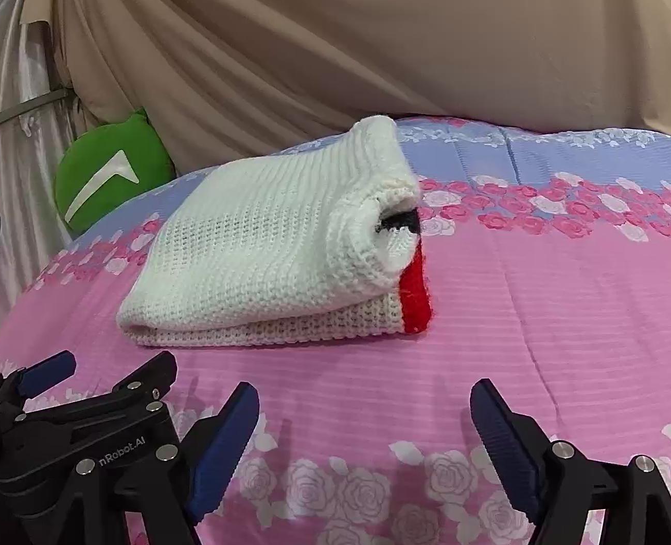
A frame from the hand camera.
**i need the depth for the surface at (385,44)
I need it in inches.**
16.5 inches

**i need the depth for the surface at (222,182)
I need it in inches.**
10.8 inches

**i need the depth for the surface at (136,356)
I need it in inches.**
8.3 inches

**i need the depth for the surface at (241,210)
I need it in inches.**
8.7 inches

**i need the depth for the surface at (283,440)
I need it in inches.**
5.5 inches

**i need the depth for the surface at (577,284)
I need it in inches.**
6.7 inches

